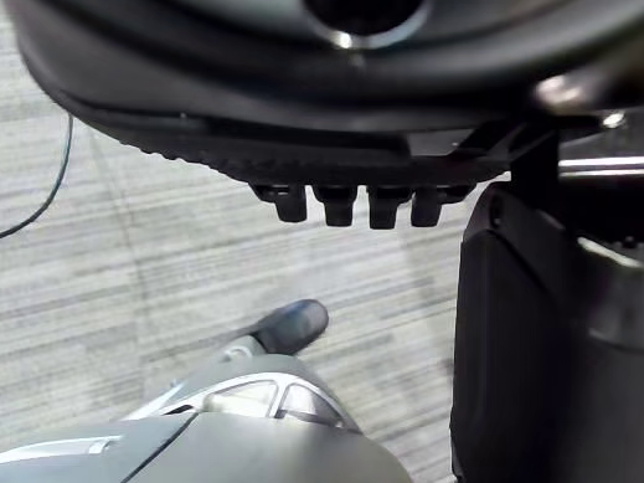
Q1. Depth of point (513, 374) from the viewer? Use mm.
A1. 61 mm.

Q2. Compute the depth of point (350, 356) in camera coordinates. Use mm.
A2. 582 mm.

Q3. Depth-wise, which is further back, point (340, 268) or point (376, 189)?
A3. Point (340, 268).

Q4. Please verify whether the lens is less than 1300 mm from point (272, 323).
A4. Yep.

